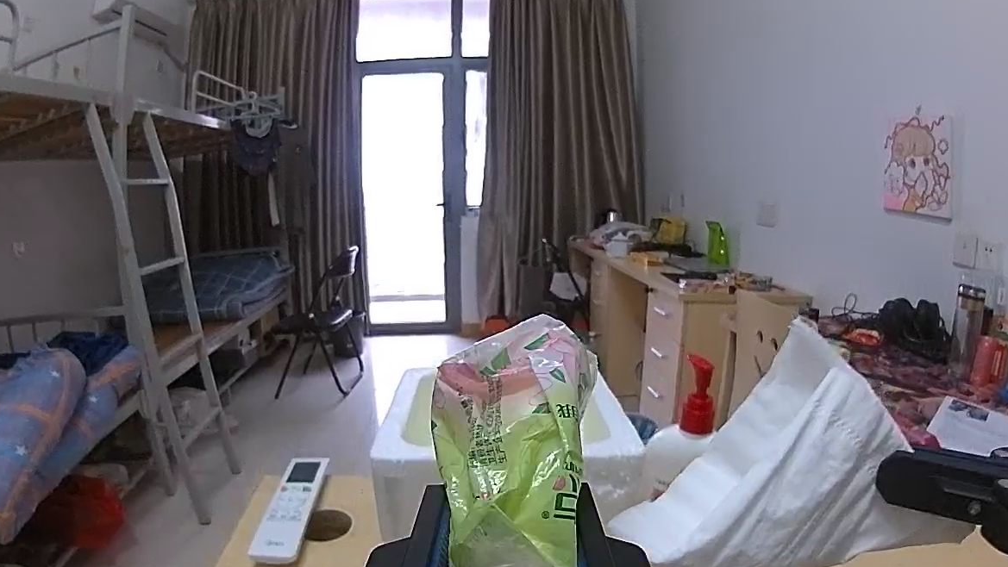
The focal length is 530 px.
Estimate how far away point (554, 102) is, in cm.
334.5
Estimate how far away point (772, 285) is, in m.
1.921
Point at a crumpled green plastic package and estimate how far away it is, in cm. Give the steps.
Location: (515, 444)
Opposite edges: (444, 487), (576, 500)
Size in pixels = sqrt((576 - 444)**2 + (500 - 487)**2) = 133 px
Physical size ~ 2.7 cm
Depth = focal length * physical size / size in pixels = 530 * 2.7 / 133 = 10.8 cm
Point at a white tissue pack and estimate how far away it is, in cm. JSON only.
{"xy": [786, 461], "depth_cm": 15.0}
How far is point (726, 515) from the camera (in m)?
0.147
